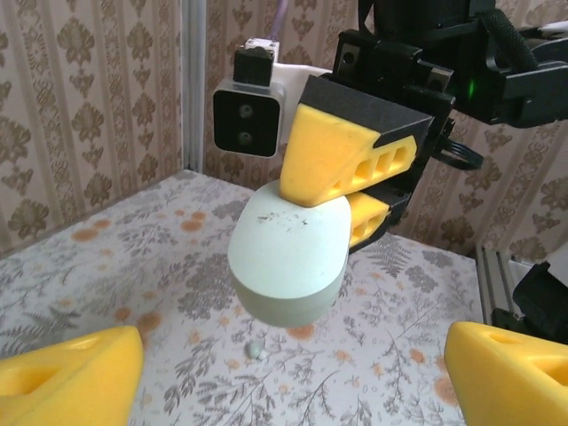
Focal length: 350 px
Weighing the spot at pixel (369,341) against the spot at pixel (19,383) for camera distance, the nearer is the spot at pixel (19,383).
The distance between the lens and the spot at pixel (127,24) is 65 centimetres.
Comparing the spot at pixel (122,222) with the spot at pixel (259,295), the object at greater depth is the spot at pixel (122,222).
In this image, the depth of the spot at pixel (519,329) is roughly 47 centimetres.
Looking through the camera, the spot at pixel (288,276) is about 11 centimetres away.
